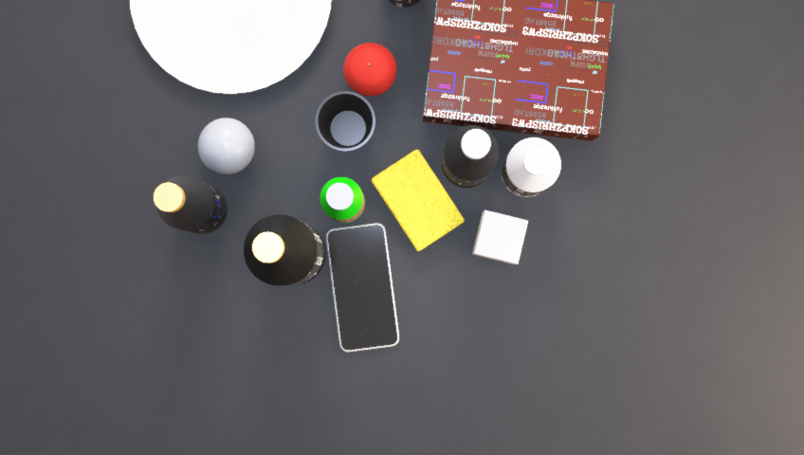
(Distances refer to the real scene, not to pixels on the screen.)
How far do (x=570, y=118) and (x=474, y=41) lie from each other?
143mm

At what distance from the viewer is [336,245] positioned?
1.59 m

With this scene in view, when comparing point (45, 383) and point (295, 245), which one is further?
point (45, 383)

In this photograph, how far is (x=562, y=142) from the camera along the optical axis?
1600 millimetres

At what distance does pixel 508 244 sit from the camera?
1543 millimetres

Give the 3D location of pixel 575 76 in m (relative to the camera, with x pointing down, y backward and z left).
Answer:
(-0.176, -1.542, -0.202)

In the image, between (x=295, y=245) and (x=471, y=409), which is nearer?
(x=295, y=245)

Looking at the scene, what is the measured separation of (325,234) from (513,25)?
0.33 m

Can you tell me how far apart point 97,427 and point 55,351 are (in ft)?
0.34

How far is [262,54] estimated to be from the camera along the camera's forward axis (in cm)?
159.8

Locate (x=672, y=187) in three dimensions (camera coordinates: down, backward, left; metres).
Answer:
(-0.048, -1.597, -0.326)

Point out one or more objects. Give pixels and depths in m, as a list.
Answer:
- ball (226, 146): 1.535 m
- bottle (530, 167): 1.455 m

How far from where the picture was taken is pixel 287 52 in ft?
5.22

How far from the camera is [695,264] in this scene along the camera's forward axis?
1593mm

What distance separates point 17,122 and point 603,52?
2.316 ft

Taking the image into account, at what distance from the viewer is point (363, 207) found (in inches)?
61.83

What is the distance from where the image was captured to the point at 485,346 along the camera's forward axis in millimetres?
1591
